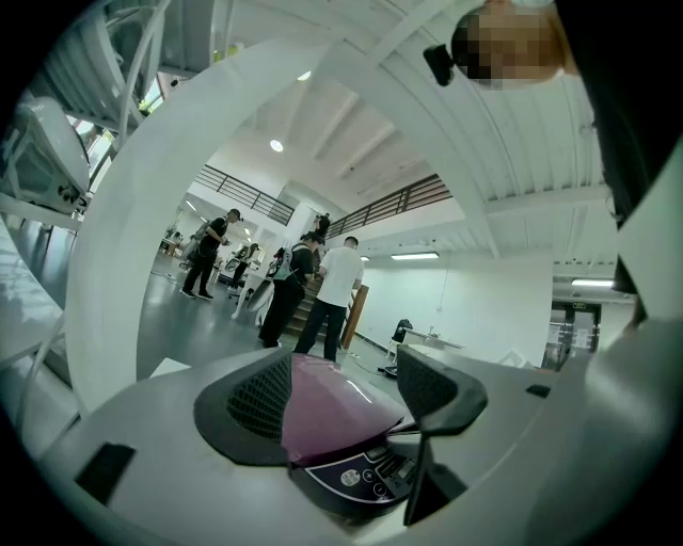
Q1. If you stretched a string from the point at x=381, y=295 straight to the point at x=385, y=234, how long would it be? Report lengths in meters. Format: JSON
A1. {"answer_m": 1.86}

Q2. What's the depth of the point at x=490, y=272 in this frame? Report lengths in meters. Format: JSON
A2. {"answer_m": 2.30}

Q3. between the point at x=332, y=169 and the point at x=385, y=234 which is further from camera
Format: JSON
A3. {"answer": "point at x=332, y=169"}

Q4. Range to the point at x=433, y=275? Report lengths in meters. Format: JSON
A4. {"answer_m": 3.29}

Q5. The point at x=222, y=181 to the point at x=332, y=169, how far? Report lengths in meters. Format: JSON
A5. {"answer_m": 4.73}

